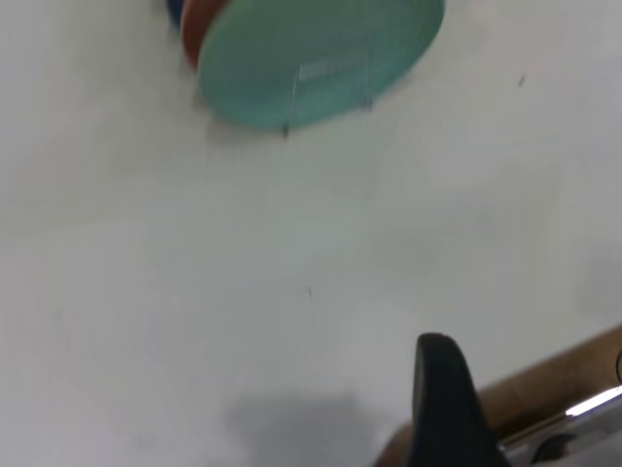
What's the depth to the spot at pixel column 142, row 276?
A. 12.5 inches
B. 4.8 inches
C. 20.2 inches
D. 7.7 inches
C. 20.2 inches
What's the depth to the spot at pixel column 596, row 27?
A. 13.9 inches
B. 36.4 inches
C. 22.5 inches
C. 22.5 inches
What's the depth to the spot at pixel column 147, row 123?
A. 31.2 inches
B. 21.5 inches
B. 21.5 inches
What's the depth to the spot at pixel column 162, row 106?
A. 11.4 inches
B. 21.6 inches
B. 21.6 inches
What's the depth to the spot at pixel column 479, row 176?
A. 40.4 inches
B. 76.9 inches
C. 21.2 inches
C. 21.2 inches
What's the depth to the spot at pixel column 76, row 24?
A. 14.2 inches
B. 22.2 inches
B. 22.2 inches
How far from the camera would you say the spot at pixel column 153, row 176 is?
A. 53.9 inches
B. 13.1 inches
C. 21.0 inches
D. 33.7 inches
C. 21.0 inches
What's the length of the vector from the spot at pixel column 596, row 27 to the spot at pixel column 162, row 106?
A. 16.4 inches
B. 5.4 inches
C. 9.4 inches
A. 16.4 inches
